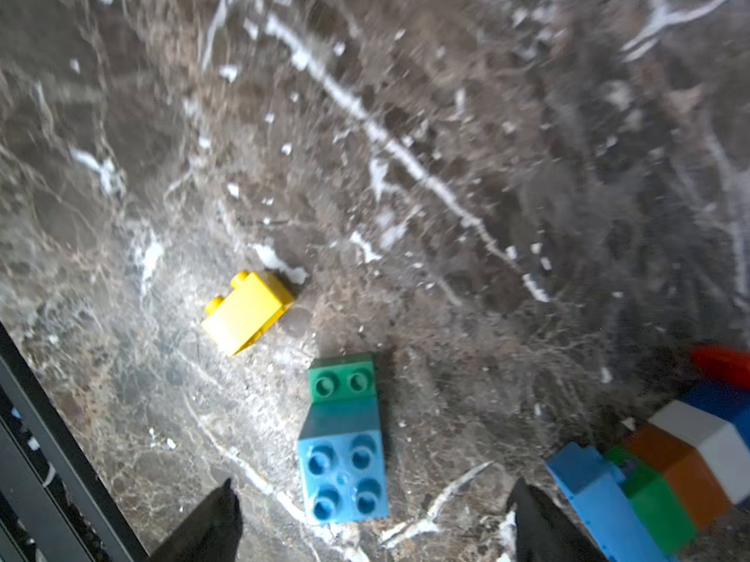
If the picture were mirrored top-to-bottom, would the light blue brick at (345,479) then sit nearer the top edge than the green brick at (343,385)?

yes

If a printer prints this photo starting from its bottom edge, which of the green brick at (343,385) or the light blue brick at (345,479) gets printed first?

the light blue brick

